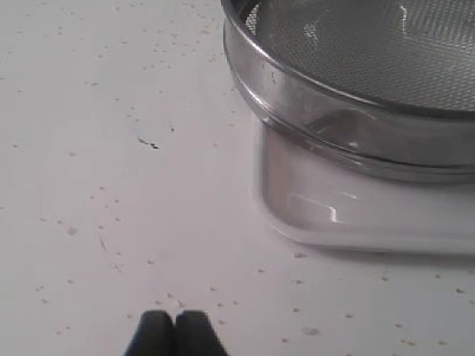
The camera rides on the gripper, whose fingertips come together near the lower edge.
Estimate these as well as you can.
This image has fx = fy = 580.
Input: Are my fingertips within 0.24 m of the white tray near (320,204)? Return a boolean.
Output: true
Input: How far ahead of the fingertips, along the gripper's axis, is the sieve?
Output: 0.236 m
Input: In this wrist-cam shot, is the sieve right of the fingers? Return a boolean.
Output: true
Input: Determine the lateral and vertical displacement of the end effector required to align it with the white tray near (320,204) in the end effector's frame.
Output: 0.074 m right, then 0.030 m down
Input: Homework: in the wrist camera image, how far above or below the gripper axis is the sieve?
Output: 0.032 m up
